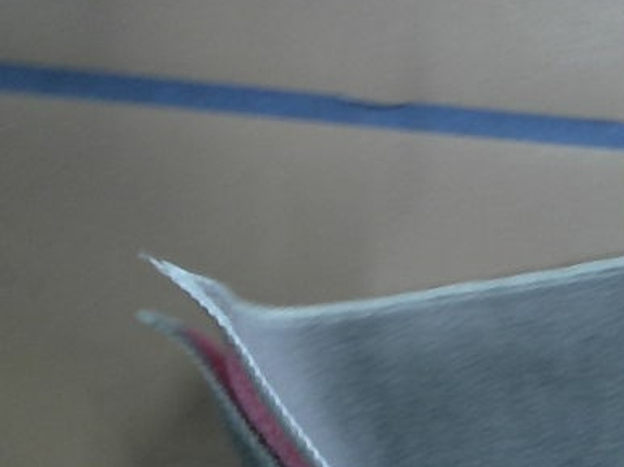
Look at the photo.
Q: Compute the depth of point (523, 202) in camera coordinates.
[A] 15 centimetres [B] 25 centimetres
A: [B] 25 centimetres
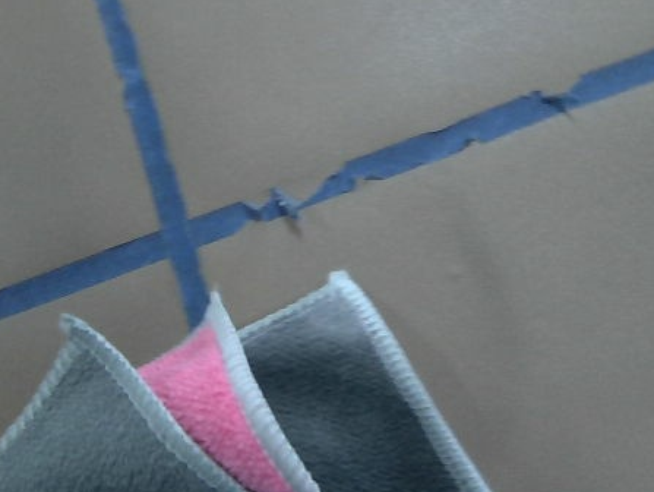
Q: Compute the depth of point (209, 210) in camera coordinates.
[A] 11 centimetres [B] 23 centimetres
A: [B] 23 centimetres
